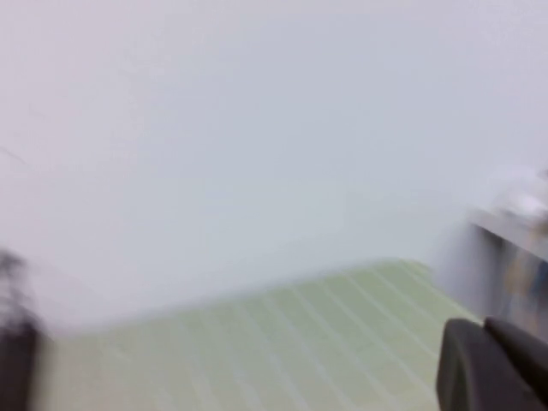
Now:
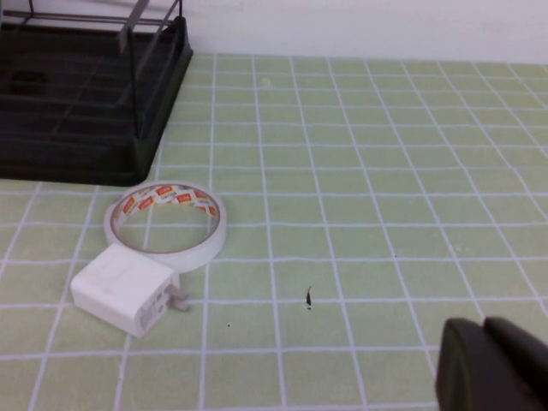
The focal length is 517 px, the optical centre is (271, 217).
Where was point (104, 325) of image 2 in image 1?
out of view
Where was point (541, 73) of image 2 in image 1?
[354, 276]
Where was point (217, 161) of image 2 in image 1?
out of view
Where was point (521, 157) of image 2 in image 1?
[351, 369]
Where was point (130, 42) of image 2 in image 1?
out of view
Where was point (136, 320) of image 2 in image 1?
out of view
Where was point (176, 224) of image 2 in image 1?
out of view
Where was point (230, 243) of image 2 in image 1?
out of view
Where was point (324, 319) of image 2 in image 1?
out of view
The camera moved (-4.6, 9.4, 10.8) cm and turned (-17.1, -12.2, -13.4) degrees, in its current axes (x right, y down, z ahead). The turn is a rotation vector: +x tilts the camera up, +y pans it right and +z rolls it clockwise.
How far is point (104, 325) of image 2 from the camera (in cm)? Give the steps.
Same point in image 1: out of view, so can't triangulate
Estimated depth ≈ 35.0 cm
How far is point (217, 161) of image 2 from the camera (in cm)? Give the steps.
Same point in image 1: out of view, so can't triangulate
Estimated depth ≈ 50.6 cm
